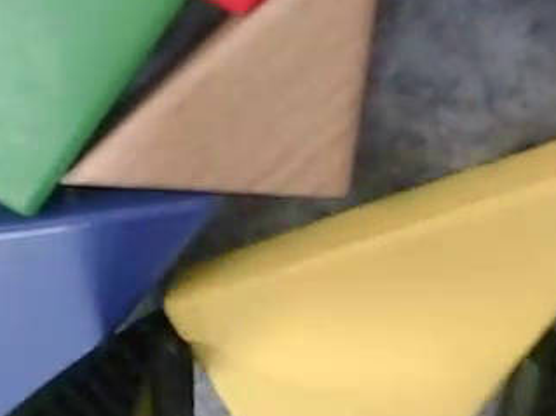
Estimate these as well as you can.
(1) How far from the camera would you say the spot at pixel (314, 181) is in mm? A rough figure will do. Write numbers in words.
Solution: One hundred two millimetres.
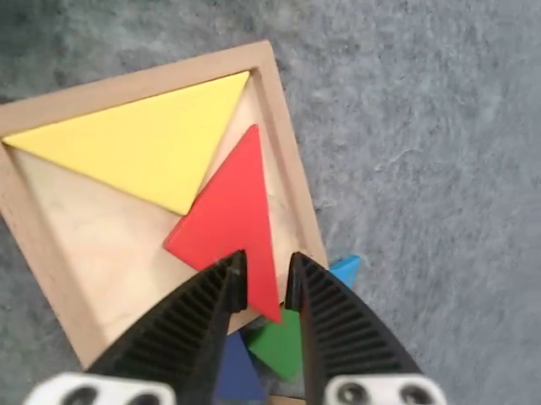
(2) How far from the camera would you say the square wooden tray at (287, 152) is in mm? A rough figure will do. Write numbers in words.
Solution: One hundred ninety-four millimetres.
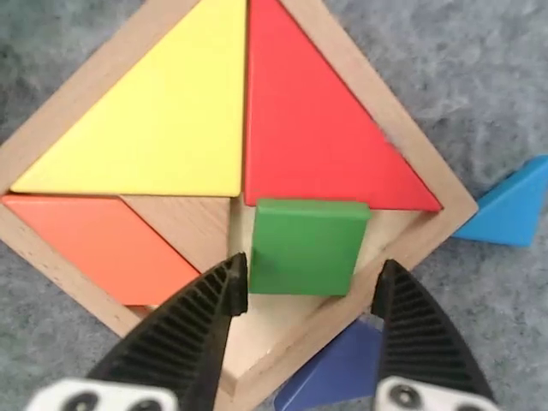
(3) How far from the camera would you say the orange parallelogram at (102, 245) is in mm? A rough figure will do. Write numbers in words.
Solution: One hundred twenty-six millimetres.
